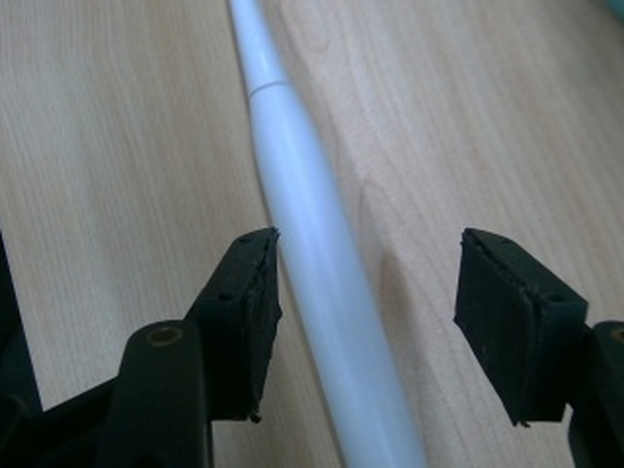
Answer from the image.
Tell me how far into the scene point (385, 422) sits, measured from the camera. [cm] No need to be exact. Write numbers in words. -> thirteen centimetres
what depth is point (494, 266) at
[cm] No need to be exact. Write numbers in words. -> eight centimetres
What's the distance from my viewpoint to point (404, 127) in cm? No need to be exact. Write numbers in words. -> sixteen centimetres
